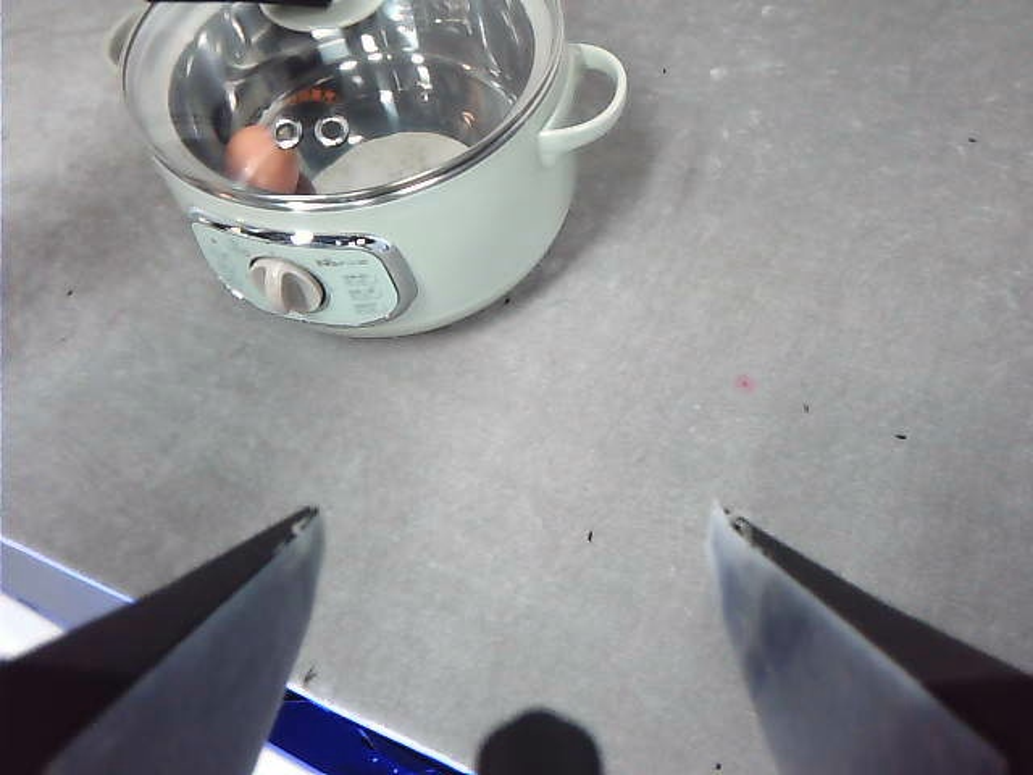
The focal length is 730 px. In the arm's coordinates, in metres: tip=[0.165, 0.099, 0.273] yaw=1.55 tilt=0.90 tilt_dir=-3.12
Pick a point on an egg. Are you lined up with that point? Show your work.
Egg: pixel (260, 157)
Where the gripper would land if it went straight down: (549, 704)
Error right in the image ≈ -0.165 m
Error up in the image ≈ 0.285 m
Image right, in the arm's axes = (cos(yaw), sin(yaw)) = (cos(1.55), sin(1.55)) = (0.021, 1.000)
Image up, in the arm's axes = (-sin(yaw), cos(yaw)) = (-1.000, 0.021)
Move = error right × image right + error up × image up = -0.165 × (0.021, 1.000) + 0.285 × (-1.000, 0.021) = (-0.288, -0.159) m
Goal = tip + move = (0.165, 0.099) + (-0.288, -0.159) = (-0.123, -0.060) m
Length of the move = √((-0.288)² + (-0.159)²) = 0.329 m
Lined up (within 0.02 m)? 0.329 ≥ 0.02, so no
